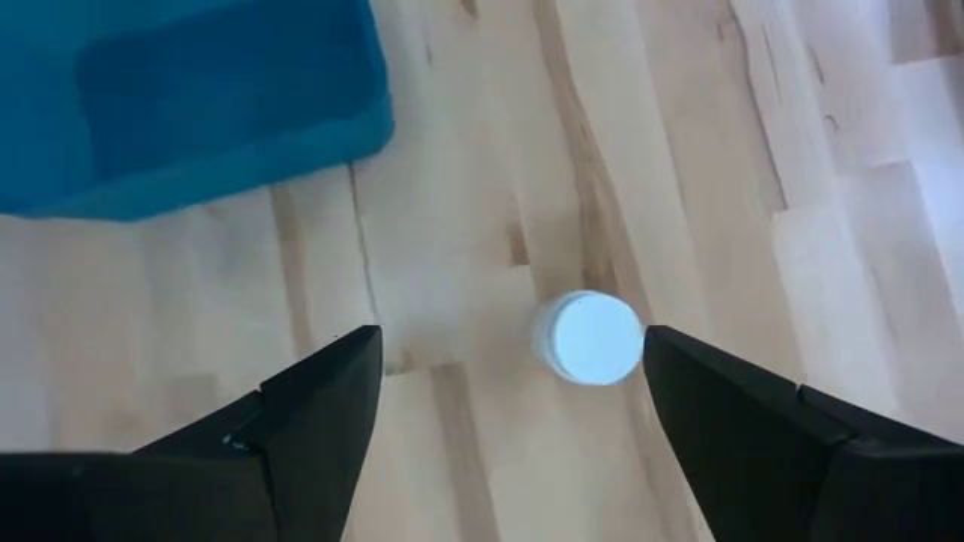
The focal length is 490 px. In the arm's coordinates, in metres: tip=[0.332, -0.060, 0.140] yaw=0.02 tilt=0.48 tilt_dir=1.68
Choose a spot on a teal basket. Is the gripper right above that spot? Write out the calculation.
Teal basket: at (178, 100)
Where the gripper would land: (512, 337)
Error right in the picture: about -0.187 m
Error up in the picture: about 0.131 m
Picture right, in the arm's axes = (cos(yaw), sin(yaw)) = (cos(0.02), sin(0.02)) = (1.000, 0.020)
Picture up, in the arm's axes = (-sin(yaw), cos(yaw)) = (-0.020, 1.000)
Move = error right * picture right + error up * picture up = -0.187 * (1.000, 0.020) + 0.131 * (-0.020, 1.000) = (-0.190, 0.127) m
New position = tip + move = (0.332, -0.060) + (-0.190, 0.127) = (0.142, 0.067) m
Length of the move = sqrt((-0.190)^2 + 0.127^2) = 0.229 m
Lined up (within 0.02 m)? 0.229 >= 0.02, so no
